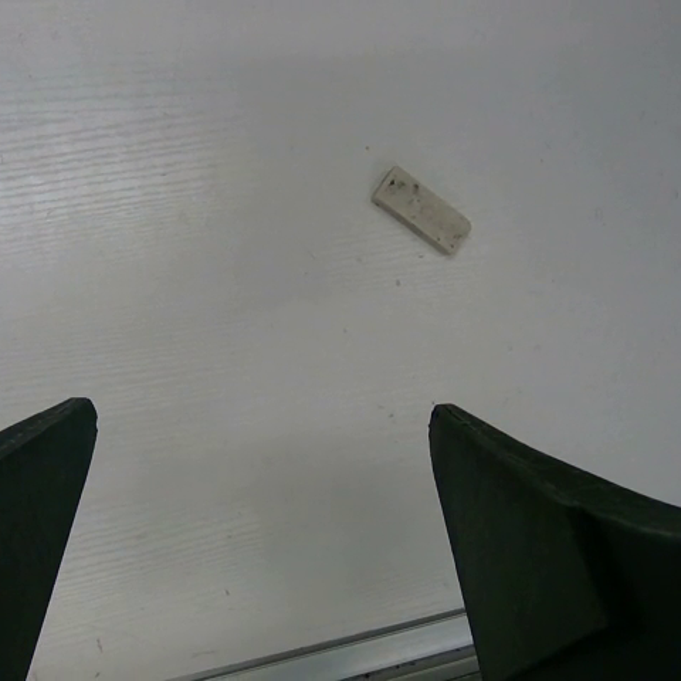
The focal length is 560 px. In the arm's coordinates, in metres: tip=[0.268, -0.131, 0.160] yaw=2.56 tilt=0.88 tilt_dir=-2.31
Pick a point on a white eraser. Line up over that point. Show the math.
White eraser: pixel (400, 195)
Going straight down, the gripper lands at: (218, 377)
Offset right in the picture ≈ 0.095 m
Offset up in the picture ≈ 0.096 m
Picture right, in the arm's axes = (cos(yaw), sin(yaw)) = (cos(2.56), sin(2.56)) = (-0.836, 0.549)
Picture up, in the arm's axes = (-sin(yaw), cos(yaw)) = (-0.549, -0.836)
Move = offset right · picture right + offset up · picture up = 0.095 · (-0.836, 0.549) + 0.096 · (-0.549, -0.836) = (-0.132, -0.028) m
Target = tip + move = (0.268, -0.131) + (-0.132, -0.028) = (0.136, -0.159) m
Distance to move = √((-0.132)² + (-0.028)²) = 0.135 m
Lined up before moving (within 0.02 m)? 0.135 ≥ 0.02, so no
